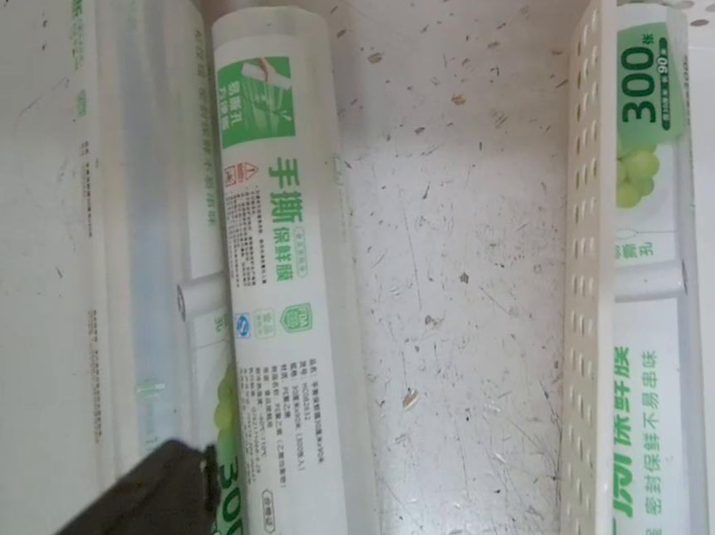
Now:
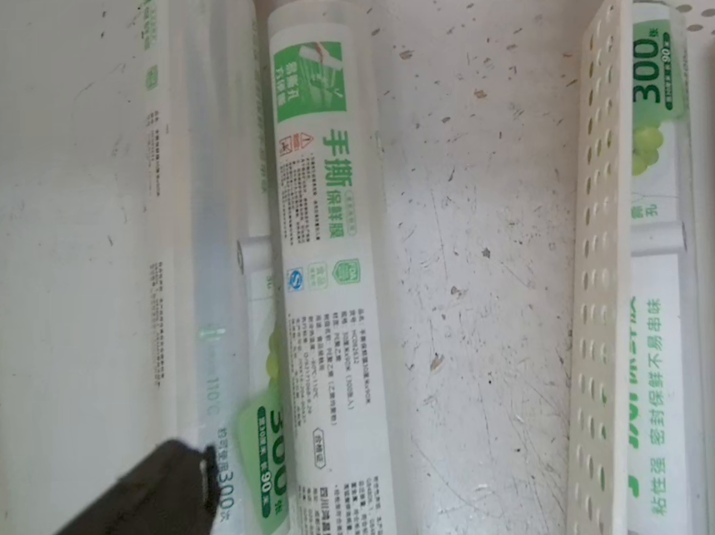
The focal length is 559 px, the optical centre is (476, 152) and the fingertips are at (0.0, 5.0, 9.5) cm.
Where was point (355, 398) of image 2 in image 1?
[306, 458]
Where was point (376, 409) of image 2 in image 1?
[330, 468]
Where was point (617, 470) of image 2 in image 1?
out of view
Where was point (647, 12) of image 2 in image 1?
[640, 15]
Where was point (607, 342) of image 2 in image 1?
[590, 399]
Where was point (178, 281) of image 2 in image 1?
[113, 331]
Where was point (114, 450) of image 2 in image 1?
[68, 493]
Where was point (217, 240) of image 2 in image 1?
[156, 285]
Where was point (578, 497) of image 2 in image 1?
out of view
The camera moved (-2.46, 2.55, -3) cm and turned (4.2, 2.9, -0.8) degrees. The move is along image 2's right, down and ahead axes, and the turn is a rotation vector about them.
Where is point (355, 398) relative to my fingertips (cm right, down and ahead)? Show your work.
Same point in image 1: (306, 458)
Lens distortion: small
Corrected for the turn = (306, 458) rotated by (-4.2, -2.9, 0.8) degrees = (261, 517)
Shift in y = 517 - 398 = 119 px
Pixels from centre = 517 - 152 = 365 px
Depth = (focal length * move down - pixels from centre * move ahead) / shift = (559 * 2.55 - 365 * (-3)) / 119 = (1425.45 - (-1095)) / 119 = 2520.45 / 119 = 21.2 cm
Right of the camera ~ -4.6 cm
Down from the camera ~ 8.8 cm
From the fingertips = (right, down, depth) - fingertips = (-4.6, 8.8, 21.2) - (0.0, 5.0, 9.5) = (-4.6, 3.8, 11.7) cm
Would the fingertips close on that exact spot? no
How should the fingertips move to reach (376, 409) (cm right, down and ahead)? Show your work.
Same point in image 1: (330, 468)
Lens distortion: small
Corrected for the turn = (330, 468) rotated by (-4.2, -2.9, 0.8) degrees = (287, 528)
Shift in y = 528 - 409 = 119 px
Pixels from centre = 528 - 152 = 376 px
Depth = (focal length * move down - pixels from centre * move ahead) / shift = (559 * 2.55 - 376 * (-3)) / 119 = (1425.45 - (-1128)) / 119 = 2553.45 / 119 = 21.5 cm
Right of the camera ~ -3.8 cm
Down from the camera ~ 9.3 cm
From the fingertips = (right, down, depth) - fingertips = (-3.8, 9.3, 21.5) - (0.0, 5.0, 9.5) = (-3.8, 4.3, 12.0) cm
Would the fingertips close on that exact spot? no
